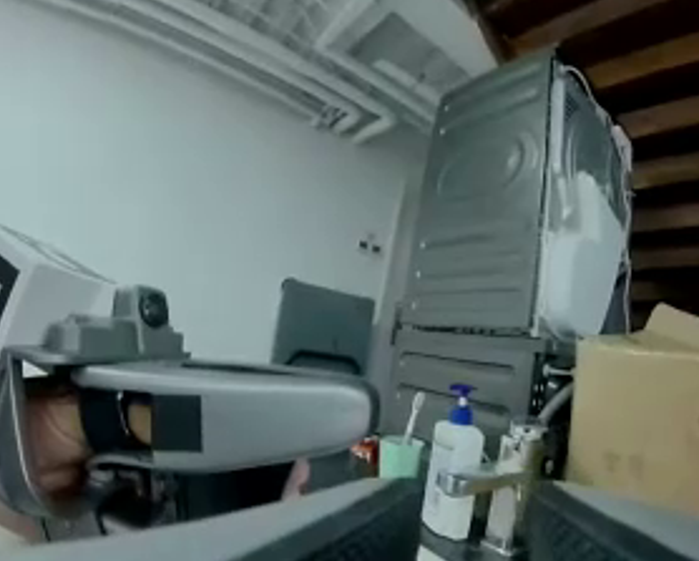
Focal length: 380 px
Query: So which is further, the spot at pixel 426,373 or the spot at pixel 277,280?
Result: spot at pixel 277,280
Query: depth check: the spot at pixel 365,187 beyond the spot at pixel 167,255?
Result: yes
Query: Camera distance of the spot at pixel 275,64? Answer in centimeters. A rough figure will do.
Result: 230
Query: farther from camera: the spot at pixel 428,501 than the spot at pixel 217,182?
Result: no
Query: The spot at pixel 277,280 is how far from the spot at pixel 365,187? Answer in centimeters. A rough figure will do.
Result: 100
Query: Compute the norm of the vector from the spot at pixel 428,501 to the spot at pixel 275,64. Answer in centimeters. A rough figure will do.
Result: 253
